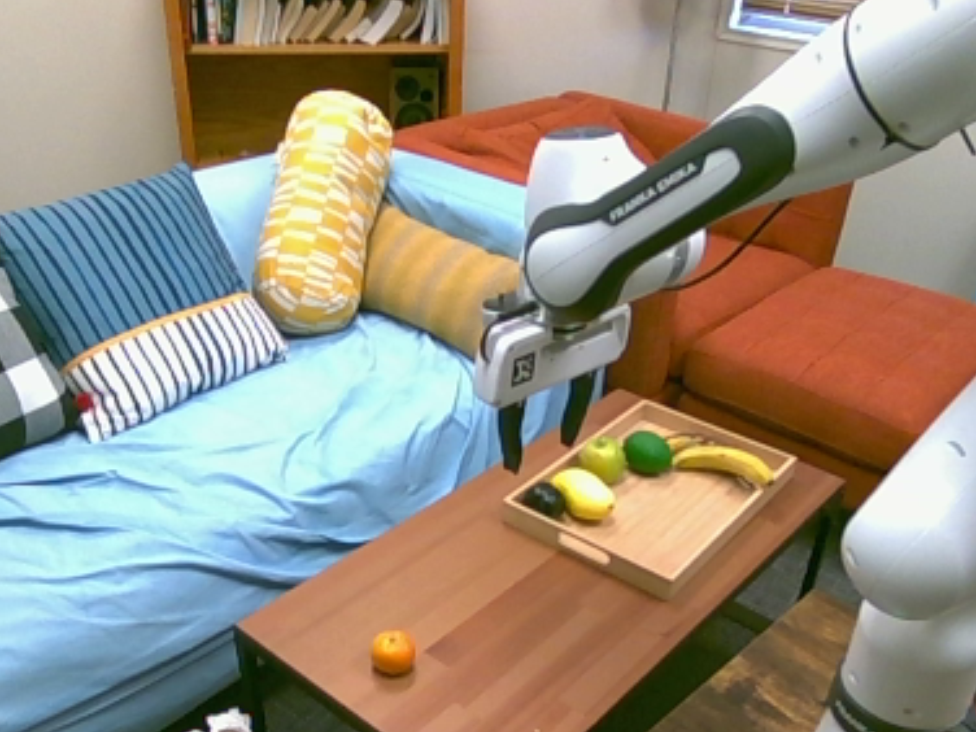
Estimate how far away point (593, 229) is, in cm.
83.4
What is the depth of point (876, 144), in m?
0.72
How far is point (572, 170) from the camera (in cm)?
93.0
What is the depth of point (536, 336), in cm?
101.6
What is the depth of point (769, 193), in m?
0.76
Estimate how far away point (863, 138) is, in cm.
72.1
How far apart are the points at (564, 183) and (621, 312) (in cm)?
19.1
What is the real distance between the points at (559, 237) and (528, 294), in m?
0.16
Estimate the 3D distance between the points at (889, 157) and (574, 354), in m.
0.39
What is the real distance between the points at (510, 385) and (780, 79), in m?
0.38
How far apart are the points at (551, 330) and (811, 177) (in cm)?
32.7
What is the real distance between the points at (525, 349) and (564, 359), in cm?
6.4
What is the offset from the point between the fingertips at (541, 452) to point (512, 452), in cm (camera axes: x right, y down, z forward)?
-3.5, 0.2, -4.3
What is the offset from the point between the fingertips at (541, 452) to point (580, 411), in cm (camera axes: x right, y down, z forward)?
4.2, -4.6, -0.7
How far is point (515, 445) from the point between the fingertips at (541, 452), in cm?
6.4
